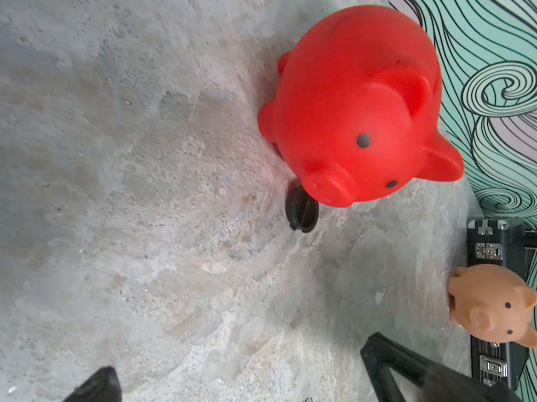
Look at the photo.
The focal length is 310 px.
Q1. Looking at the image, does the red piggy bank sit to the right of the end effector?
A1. Yes.

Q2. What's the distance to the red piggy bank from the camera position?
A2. 162 millimeters.

